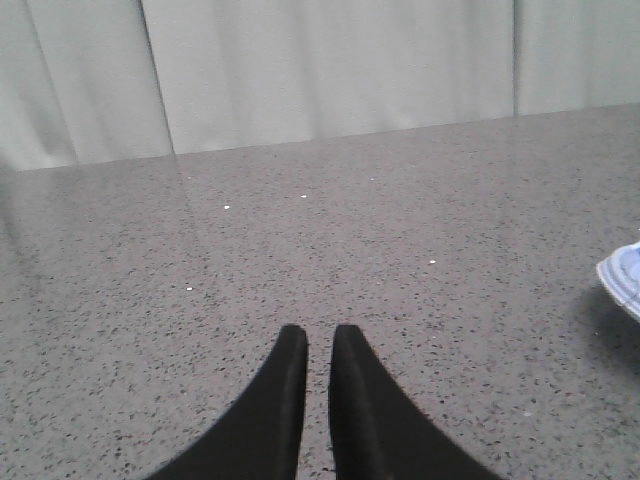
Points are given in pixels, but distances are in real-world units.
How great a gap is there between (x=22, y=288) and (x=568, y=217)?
0.403 metres

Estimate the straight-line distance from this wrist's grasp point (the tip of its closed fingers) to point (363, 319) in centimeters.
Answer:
17.1

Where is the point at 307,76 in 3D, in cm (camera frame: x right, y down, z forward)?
(-1.6, -17.7, 60.9)

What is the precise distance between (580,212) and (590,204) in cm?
1.8

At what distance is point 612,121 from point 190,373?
21.39 inches

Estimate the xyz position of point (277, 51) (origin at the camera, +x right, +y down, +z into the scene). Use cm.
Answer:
(-5.1, -20.1, 58.9)

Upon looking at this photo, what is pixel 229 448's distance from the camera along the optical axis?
6.6 centimetres

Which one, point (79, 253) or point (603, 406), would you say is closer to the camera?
point (603, 406)

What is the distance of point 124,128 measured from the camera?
2.011 ft

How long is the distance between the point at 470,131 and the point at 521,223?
0.823 ft

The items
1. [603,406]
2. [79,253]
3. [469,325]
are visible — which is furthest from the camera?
[79,253]

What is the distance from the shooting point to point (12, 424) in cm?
23.8

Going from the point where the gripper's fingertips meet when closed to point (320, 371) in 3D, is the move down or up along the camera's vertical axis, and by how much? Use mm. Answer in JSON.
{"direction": "down", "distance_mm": 43}

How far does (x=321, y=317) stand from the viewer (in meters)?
0.289

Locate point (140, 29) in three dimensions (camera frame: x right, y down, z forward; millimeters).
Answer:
(-205, -217, 567)

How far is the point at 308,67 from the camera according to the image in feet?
1.989

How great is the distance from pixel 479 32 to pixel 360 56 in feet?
0.473

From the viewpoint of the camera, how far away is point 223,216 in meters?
0.438

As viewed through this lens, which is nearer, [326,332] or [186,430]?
[186,430]

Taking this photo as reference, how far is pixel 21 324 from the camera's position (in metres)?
0.316

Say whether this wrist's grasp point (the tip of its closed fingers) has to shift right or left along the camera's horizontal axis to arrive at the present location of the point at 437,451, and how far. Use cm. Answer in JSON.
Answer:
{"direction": "right", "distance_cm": 1.6}

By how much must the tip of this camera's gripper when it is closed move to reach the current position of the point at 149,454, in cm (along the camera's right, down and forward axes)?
(-7.3, 6.8, 9.8)

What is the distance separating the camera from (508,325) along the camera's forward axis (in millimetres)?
266

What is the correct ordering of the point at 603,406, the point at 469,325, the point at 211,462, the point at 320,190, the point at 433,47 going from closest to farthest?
the point at 211,462
the point at 603,406
the point at 469,325
the point at 320,190
the point at 433,47

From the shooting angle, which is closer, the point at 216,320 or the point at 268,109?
the point at 216,320

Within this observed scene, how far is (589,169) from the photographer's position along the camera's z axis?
448 mm

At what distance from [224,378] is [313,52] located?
45.4 centimetres
